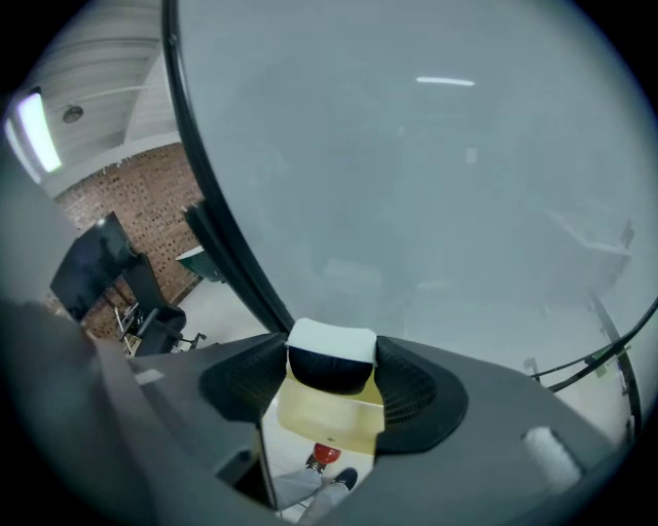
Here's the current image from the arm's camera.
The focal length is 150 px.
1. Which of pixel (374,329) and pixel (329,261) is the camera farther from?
Pixel (374,329)
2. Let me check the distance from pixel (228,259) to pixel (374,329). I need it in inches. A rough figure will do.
5 in
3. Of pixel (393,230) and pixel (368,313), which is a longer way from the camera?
Pixel (368,313)
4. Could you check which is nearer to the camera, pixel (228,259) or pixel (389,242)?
Pixel (389,242)
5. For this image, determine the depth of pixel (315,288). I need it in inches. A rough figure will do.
4 in
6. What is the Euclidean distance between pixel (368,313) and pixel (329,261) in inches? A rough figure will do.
2 in
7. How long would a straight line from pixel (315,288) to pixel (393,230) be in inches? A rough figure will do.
3 in
